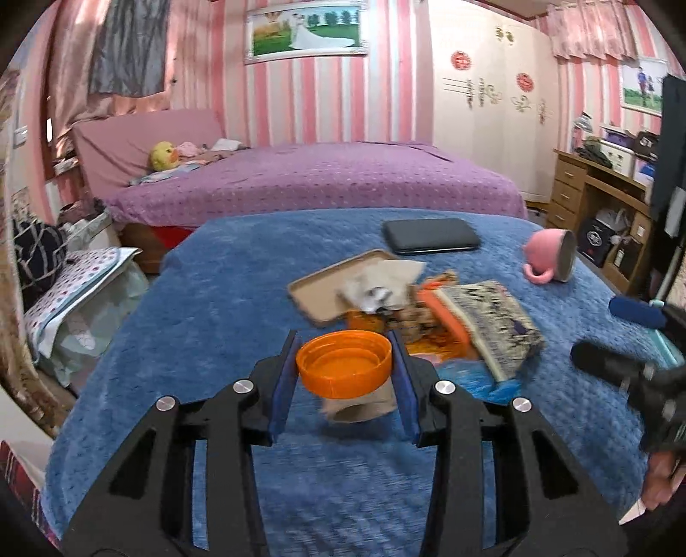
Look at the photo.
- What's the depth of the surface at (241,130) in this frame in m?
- 2.49 meters
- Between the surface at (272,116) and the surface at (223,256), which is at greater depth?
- the surface at (272,116)
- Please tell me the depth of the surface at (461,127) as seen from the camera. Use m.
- 1.95 meters
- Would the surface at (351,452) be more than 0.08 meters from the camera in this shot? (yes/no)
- yes
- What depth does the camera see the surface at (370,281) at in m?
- 0.25 meters
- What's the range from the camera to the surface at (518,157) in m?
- 2.04 meters
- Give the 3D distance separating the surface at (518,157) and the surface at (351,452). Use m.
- 2.88 meters
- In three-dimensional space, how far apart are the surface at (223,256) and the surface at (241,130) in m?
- 2.81 meters
